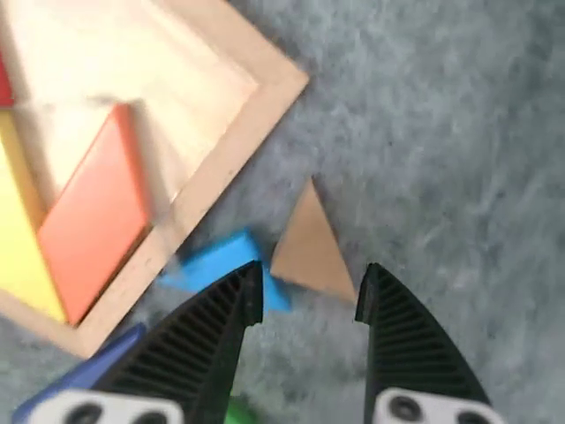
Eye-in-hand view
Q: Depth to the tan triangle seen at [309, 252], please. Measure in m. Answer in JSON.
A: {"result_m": 0.136}
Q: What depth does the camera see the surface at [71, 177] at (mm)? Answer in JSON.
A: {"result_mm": 121}
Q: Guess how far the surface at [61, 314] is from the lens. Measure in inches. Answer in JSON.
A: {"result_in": 5.2}
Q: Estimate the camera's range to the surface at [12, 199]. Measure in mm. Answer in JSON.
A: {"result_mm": 120}
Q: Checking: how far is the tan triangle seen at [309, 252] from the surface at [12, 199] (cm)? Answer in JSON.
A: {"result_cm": 9.3}
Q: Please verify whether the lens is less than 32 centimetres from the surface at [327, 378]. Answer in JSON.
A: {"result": true}
